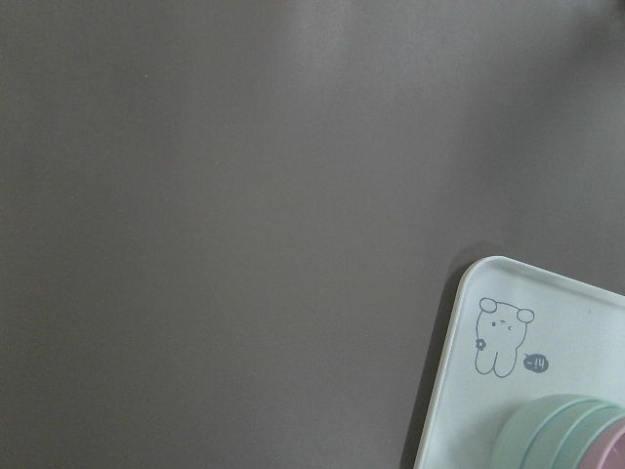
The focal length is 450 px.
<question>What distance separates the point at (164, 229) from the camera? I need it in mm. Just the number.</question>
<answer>302</answer>
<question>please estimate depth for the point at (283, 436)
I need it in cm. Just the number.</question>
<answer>32.9</answer>
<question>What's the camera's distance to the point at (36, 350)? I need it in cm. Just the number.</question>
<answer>27.9</answer>
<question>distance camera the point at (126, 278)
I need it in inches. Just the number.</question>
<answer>11.6</answer>
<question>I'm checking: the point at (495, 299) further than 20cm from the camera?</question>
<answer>Yes</answer>
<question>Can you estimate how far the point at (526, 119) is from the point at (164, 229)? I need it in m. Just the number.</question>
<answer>0.315</answer>
